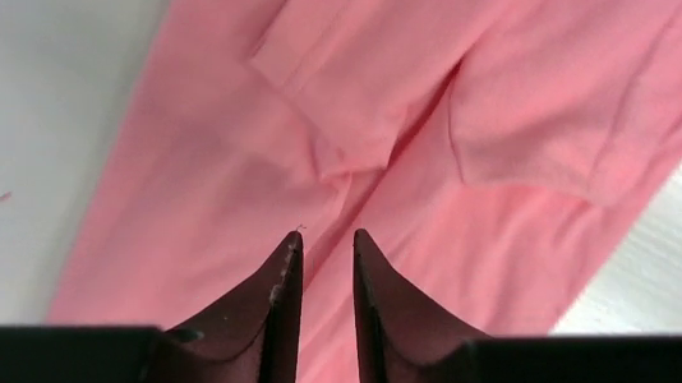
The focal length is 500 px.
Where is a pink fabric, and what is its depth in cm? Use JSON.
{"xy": [465, 64], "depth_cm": 17.9}
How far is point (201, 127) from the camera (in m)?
0.188
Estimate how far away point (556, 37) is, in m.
0.177
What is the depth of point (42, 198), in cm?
19.4
